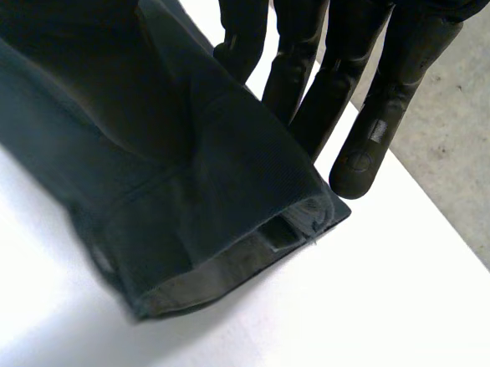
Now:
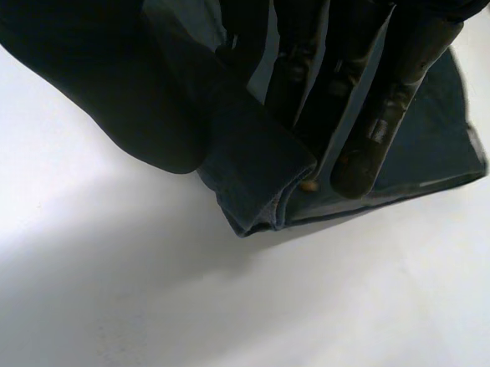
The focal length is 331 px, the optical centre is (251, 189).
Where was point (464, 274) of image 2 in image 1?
[338, 363]
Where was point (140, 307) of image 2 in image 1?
out of view
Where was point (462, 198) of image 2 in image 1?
[329, 276]
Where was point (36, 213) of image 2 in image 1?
out of view
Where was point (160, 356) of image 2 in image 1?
out of view
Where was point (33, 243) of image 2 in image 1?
out of view
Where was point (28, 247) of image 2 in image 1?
out of view
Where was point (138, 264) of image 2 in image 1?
out of view
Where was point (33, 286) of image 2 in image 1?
out of view
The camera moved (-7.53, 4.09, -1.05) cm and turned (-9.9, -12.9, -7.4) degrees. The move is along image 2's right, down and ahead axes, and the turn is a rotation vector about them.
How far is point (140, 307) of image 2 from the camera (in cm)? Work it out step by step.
In image 1: out of view, so can't triangulate
Depth by eye ≈ 18.6 cm
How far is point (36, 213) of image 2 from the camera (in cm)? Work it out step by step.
In image 1: out of view, so can't triangulate
Depth by eye ≈ 18.1 cm
